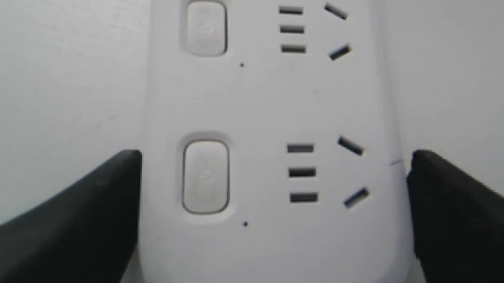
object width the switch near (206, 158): 1.1 centimeters
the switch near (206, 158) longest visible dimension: 1.8 centimeters
